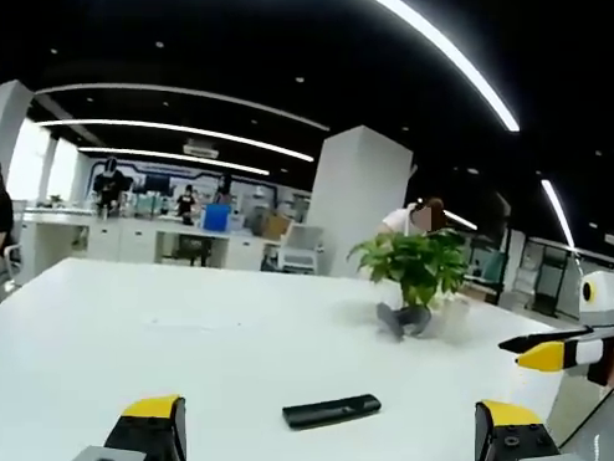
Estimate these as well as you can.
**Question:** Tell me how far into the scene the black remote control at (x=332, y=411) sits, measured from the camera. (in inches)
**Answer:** It's 11.7 inches away.

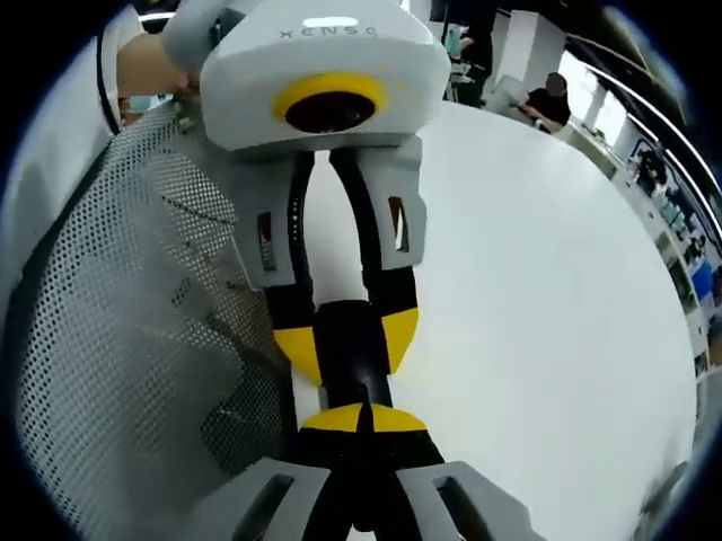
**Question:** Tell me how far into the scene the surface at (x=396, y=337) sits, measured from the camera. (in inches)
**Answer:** It's 5.3 inches away.

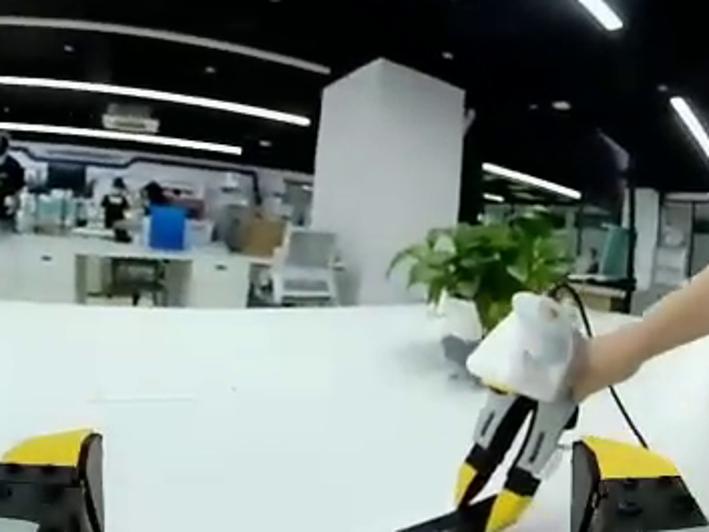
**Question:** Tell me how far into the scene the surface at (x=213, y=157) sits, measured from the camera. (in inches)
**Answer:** It's 172.7 inches away.

